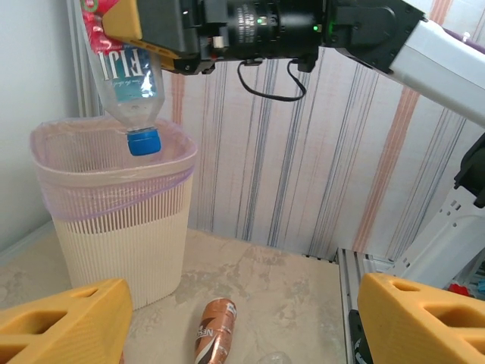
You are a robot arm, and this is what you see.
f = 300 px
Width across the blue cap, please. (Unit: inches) 1.2
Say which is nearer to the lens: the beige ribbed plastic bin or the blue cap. blue cap
